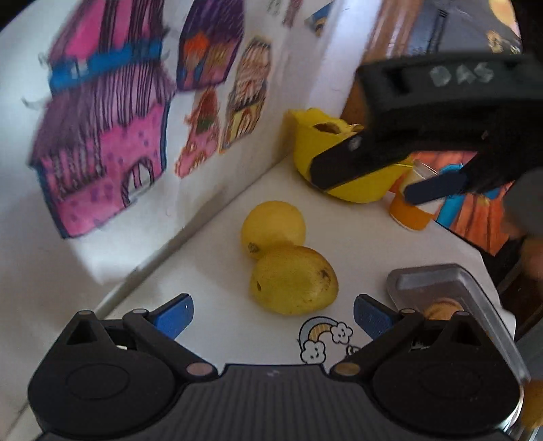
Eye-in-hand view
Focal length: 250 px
The z-distance from the camera to the white counter at (x=210, y=271) is 19.1 centimeters.
The estimated distance from the spot at (x=95, y=160) to the round yellow lemon-like fruit at (x=273, y=228) is 13.5 centimeters.
The direct distance between the white counter at (x=210, y=271) and the blemished yellow pear-shaped fruit at (x=294, y=280) works out to 7.1 centimeters.
The grey metal tray at (x=475, y=288) has a depth from the camera of 27.0 centimeters.
Straight-line distance, the grey metal tray at (x=475, y=288) to the spot at (x=325, y=233): 24.5 centimeters.
Between the blemished yellow pear-shaped fruit at (x=294, y=280) and the round yellow lemon-like fruit at (x=273, y=228), the one that comes first in depth is the blemished yellow pear-shaped fruit.
